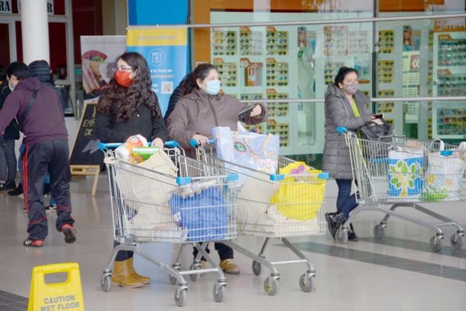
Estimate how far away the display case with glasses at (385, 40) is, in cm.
1305.5
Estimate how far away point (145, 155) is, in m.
6.953
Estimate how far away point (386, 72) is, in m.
13.086
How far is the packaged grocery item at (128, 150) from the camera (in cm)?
697.3
